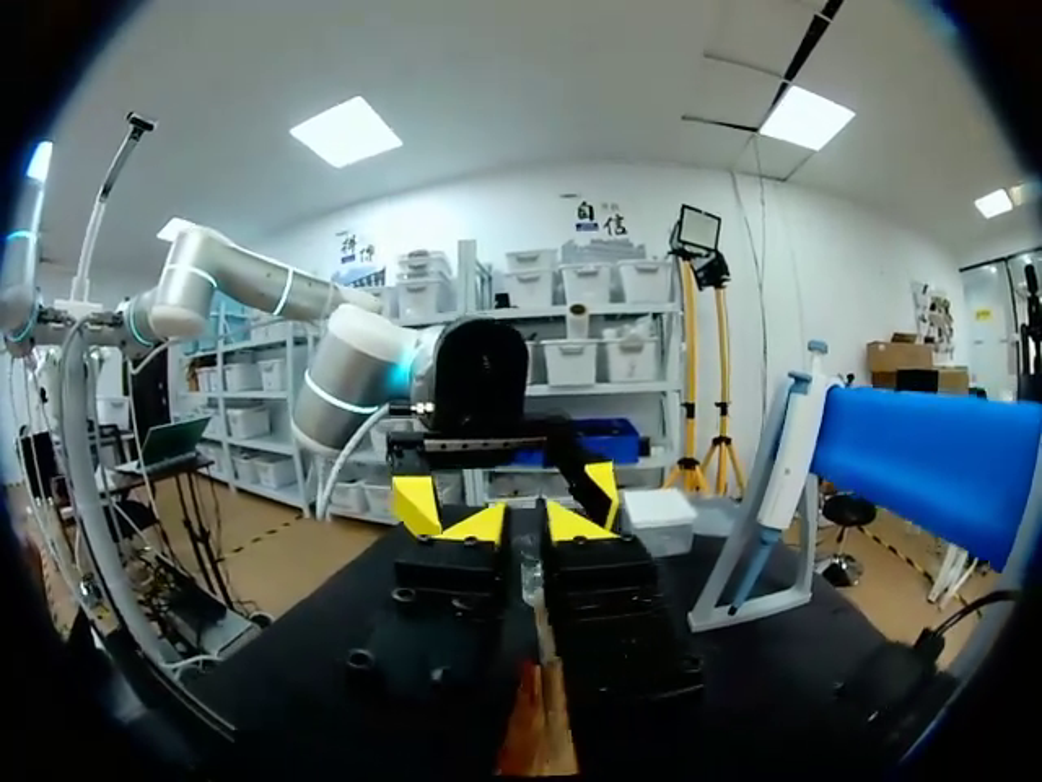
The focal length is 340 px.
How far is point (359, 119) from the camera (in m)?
1.446
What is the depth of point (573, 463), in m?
0.209
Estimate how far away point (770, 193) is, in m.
2.039
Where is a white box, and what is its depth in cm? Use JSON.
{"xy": [570, 357], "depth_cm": 171.5}
